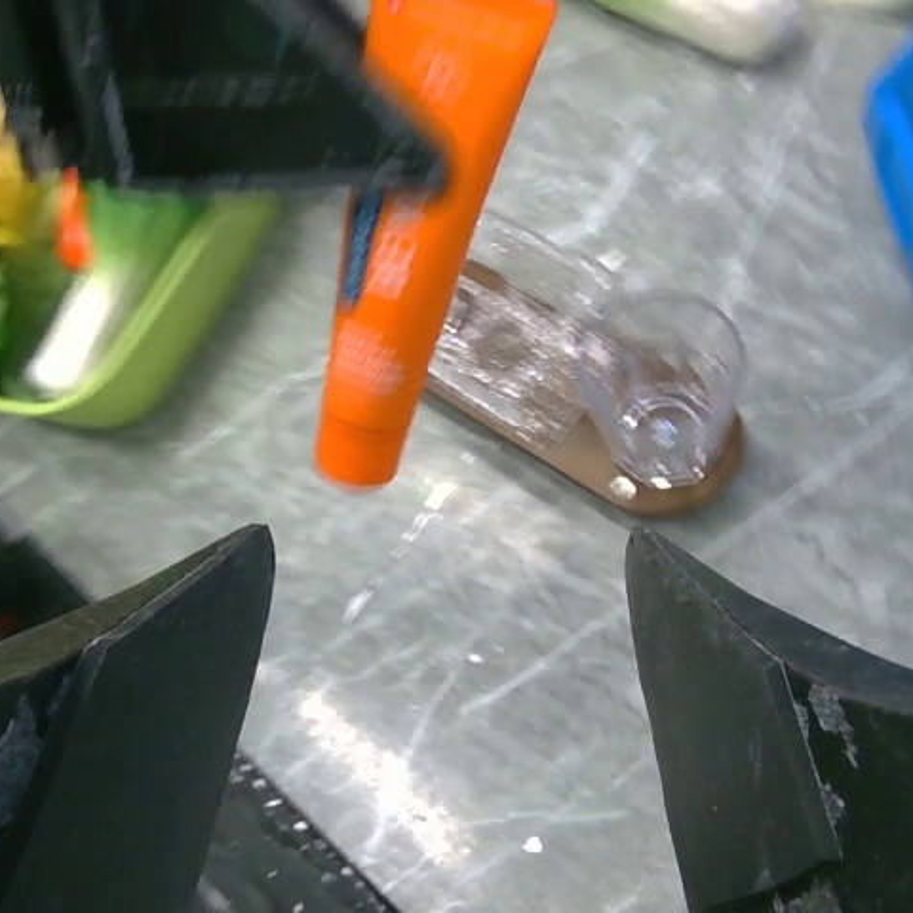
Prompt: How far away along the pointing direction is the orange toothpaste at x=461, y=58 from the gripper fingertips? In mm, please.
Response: 106 millimetres from the fingertips.

